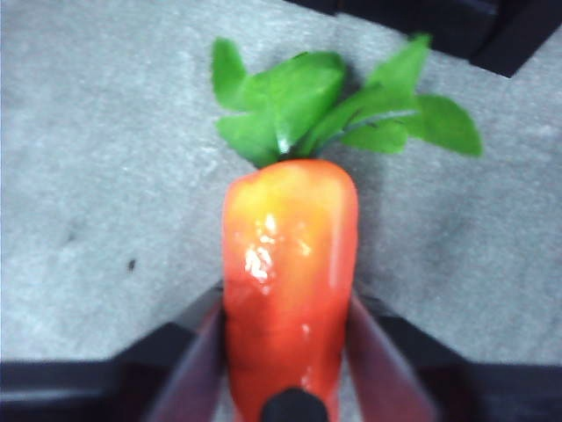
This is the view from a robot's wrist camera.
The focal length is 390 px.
greater camera distance (the point at (124,120), the point at (213,403)): point at (124,120)
the point at (54,172) to the carrot at (290,281) dist (inches): 4.1
the carrot at (290,281) observed depth (inches): 3.9
closer one (the point at (461,127), the point at (391,163)): point at (461,127)
depth reading for the point at (54,172) (inches): 5.7
estimated depth of the point at (536,32) (inches): 5.1
